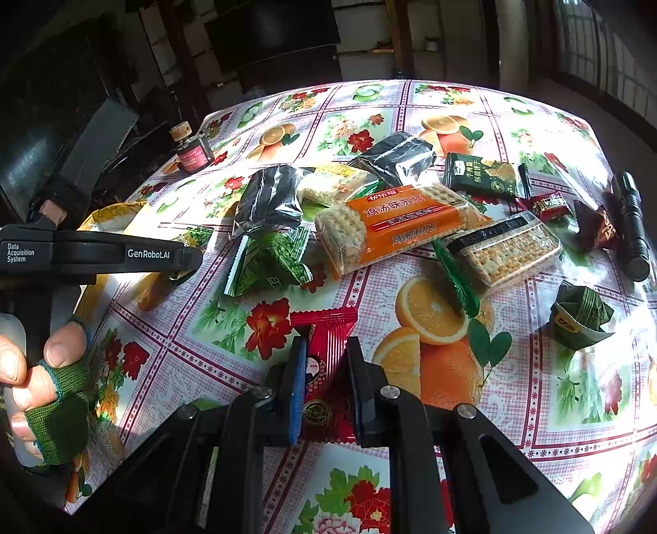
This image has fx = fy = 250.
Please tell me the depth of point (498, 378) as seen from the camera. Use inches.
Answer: 4 in
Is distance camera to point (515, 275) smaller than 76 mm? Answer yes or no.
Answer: no
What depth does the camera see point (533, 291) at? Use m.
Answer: 0.13 m
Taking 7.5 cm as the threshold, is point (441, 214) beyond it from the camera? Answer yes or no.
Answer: yes
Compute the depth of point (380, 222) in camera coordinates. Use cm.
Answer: 16 cm
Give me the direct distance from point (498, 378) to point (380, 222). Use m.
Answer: 0.12 m
